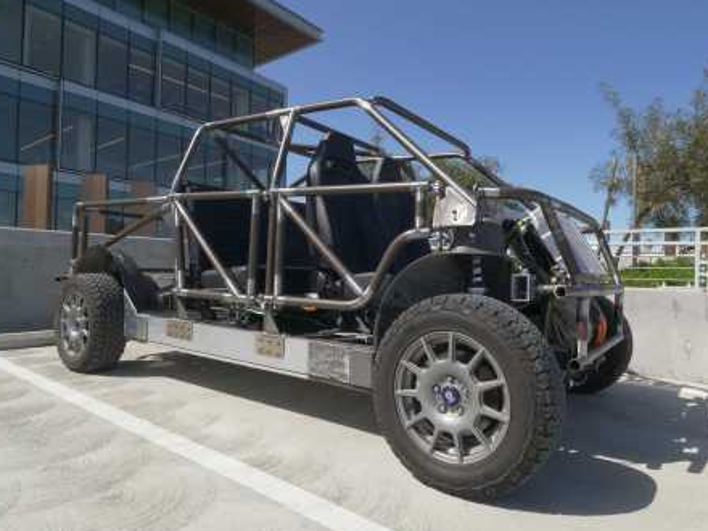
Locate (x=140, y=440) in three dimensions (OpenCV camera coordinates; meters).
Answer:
(-1.17, 0.97, 3.10)

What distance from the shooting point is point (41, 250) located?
725cm

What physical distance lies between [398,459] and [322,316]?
1.34 metres

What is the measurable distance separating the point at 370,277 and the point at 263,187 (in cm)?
122

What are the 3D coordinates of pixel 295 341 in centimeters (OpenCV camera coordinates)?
(-34, 46, 328)

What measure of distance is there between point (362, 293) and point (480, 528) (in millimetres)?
1382

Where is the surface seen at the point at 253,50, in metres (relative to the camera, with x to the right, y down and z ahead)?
(-5.79, -12.62, 32.46)

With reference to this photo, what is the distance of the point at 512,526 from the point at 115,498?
1.66 m

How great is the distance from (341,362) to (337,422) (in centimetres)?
69

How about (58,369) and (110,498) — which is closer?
(110,498)

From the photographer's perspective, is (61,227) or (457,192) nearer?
(457,192)

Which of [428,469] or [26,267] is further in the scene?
[26,267]

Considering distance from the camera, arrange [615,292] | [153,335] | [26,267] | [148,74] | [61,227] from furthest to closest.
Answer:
[148,74] → [61,227] → [26,267] → [153,335] → [615,292]

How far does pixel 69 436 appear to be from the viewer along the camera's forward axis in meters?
3.15

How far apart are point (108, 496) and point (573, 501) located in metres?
2.01

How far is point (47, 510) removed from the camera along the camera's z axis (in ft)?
7.40

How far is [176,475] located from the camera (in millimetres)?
2603

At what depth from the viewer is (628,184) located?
10743mm

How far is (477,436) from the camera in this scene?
7.71 feet

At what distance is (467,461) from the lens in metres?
2.34

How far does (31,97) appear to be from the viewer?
2222cm

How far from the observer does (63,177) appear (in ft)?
75.3

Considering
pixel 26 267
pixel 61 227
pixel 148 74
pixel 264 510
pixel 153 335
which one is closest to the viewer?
pixel 264 510
